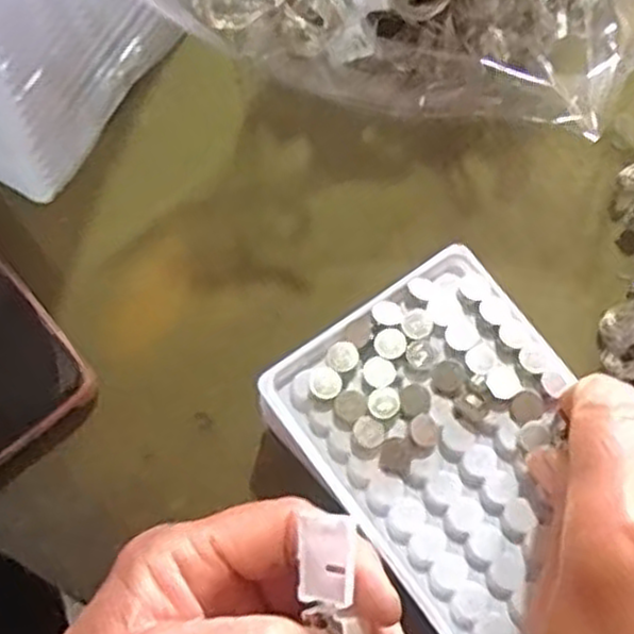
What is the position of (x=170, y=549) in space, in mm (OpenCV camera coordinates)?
(-45, 72, 254)

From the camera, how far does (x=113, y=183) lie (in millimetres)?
371

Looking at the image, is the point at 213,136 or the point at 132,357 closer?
the point at 132,357

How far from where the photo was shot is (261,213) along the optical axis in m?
0.364

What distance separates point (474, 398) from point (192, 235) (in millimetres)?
150

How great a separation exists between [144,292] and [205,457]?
0.251ft

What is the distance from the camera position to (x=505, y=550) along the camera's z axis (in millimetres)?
271

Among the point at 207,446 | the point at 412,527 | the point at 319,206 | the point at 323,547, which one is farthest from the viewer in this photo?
the point at 319,206

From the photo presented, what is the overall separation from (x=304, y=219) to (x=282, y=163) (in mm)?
30

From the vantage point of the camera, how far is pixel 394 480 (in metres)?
0.279

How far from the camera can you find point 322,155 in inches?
14.56

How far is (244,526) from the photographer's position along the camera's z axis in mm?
258

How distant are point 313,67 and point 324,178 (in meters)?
0.050

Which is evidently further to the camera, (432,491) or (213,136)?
(213,136)

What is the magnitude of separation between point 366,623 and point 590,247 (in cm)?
19.0

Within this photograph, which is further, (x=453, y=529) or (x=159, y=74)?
(x=159, y=74)

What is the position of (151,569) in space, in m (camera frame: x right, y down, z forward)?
(-0.050, 0.077, 0.250)

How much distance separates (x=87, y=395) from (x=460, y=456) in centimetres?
14.7

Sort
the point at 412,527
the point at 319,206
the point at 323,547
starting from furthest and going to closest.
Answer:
the point at 319,206
the point at 412,527
the point at 323,547

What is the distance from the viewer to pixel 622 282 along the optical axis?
338 mm

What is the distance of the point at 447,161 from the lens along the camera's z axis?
363 millimetres

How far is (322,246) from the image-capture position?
350 mm

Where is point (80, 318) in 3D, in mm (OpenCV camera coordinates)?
(-98, 1, 348)
